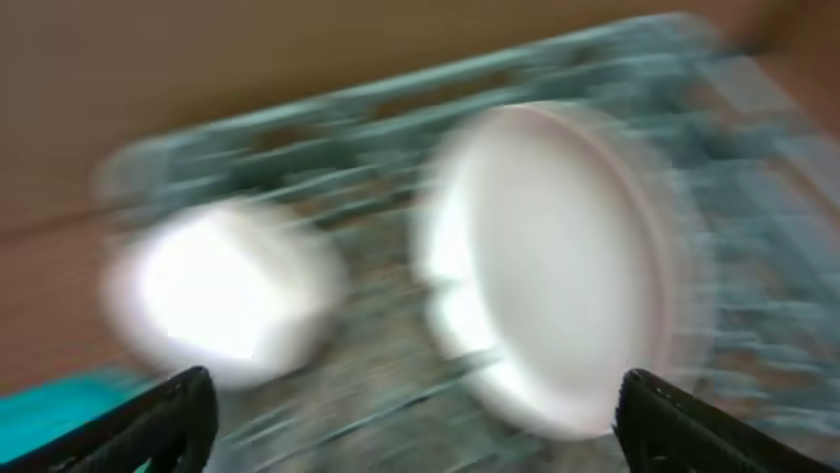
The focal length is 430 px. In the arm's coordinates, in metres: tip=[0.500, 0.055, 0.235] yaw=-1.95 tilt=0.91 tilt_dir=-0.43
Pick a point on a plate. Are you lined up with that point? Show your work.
Plate: at (551, 263)
Spot straight below the gripper: (395, 433)
Offset right in the picture ~ 0.094 m
Offset up in the picture ~ 0.094 m
Picture right, in the arm's axes = (cos(yaw), sin(yaw)) = (cos(-1.95), sin(-1.95)) = (-0.370, -0.929)
Picture up, in the arm's axes = (-sin(yaw), cos(yaw)) = (0.929, -0.370)
Move = offset right * picture right + offset up * picture up = 0.094 * (-0.370, -0.929) + 0.094 * (0.929, -0.370) = (0.053, -0.122) m
Target = tip + move = (0.500, 0.055) + (0.053, -0.122) = (0.553, -0.067) m
Distance to move = sqrt(0.053**2 + (-0.122)**2) = 0.133 m
Lined up (within 0.02 m)? 0.133 >= 0.02, so no
